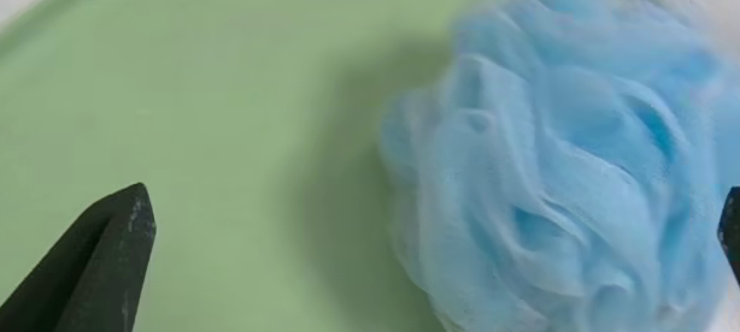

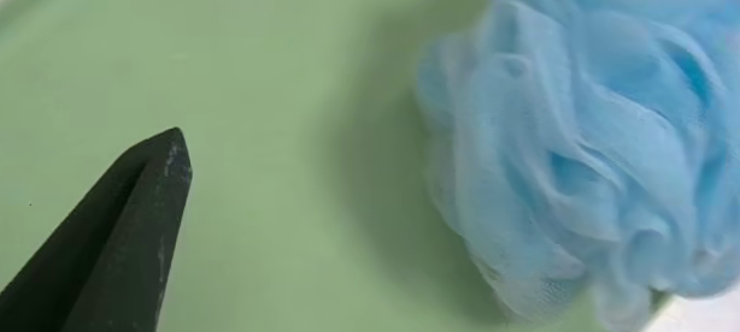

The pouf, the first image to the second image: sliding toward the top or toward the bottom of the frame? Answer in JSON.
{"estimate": "toward the top"}
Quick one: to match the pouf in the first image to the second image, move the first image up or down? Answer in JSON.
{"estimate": "up"}
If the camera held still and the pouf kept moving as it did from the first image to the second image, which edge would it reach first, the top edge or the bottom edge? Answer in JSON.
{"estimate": "the top edge"}
